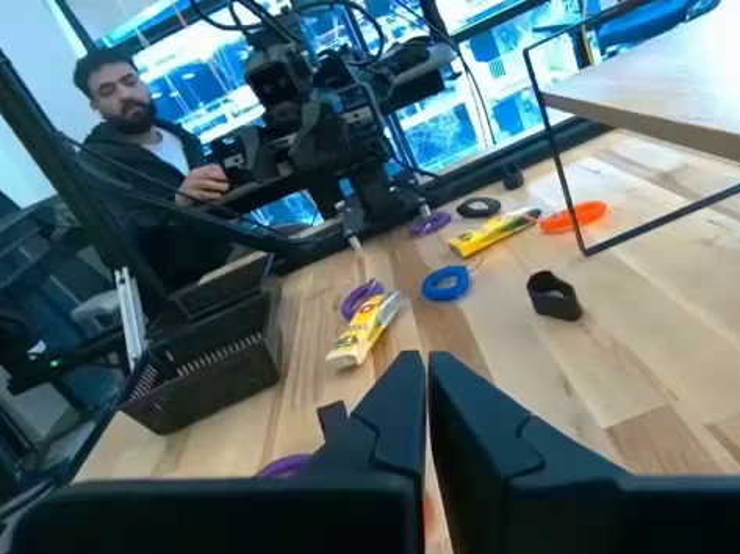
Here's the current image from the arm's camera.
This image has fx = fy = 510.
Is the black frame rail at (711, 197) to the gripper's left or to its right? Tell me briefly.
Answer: My answer: right.
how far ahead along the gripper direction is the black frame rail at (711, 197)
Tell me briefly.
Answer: 33.7 cm.
